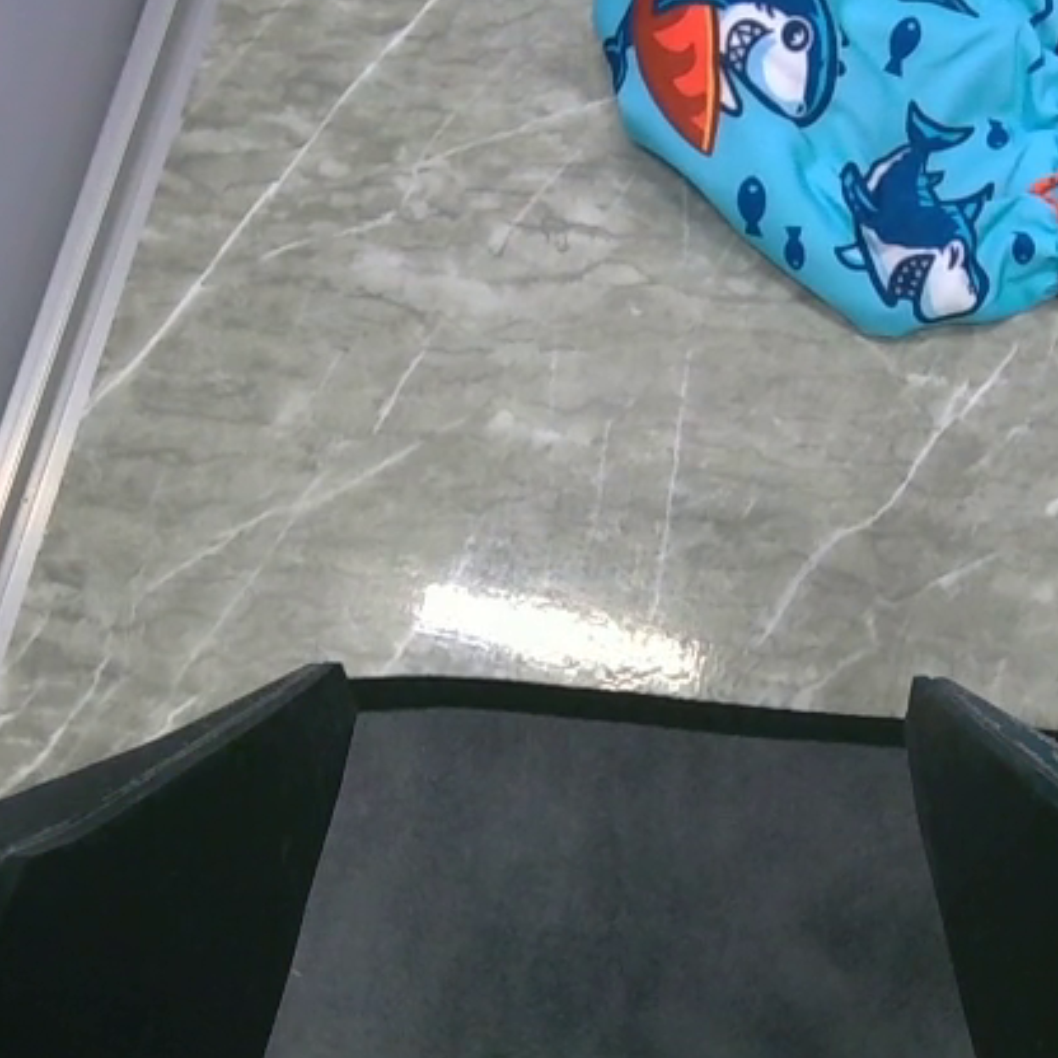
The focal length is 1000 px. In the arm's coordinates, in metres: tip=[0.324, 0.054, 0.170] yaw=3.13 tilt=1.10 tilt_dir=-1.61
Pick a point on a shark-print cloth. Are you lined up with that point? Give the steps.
Shark-print cloth: at (942, 143)
Going straight down, the gripper lands at: (622, 748)
Offset right in the image ≈ 0.098 m
Offset up in the image ≈ 0.191 m
Image right, in the arm's axes = (cos(yaw), sin(yaw)) = (cos(3.13), sin(3.13)) = (-1.000, 0.012)
Image up, in the arm's axes = (-sin(yaw), cos(yaw)) = (-0.012, -1.000)
Move = offset right × image right + offset up × image up = 0.098 × (-1.000, 0.012) + 0.191 × (-0.012, -1.000) = (-0.100, -0.190) m
Target = tip + move = (0.324, 0.054) + (-0.100, -0.190) = (0.224, -0.136) m
Length of the move = √((-0.100)² + (-0.190)²) = 0.215 m
Lined up (within 0.02 m)? 0.215 ≥ 0.02, so no
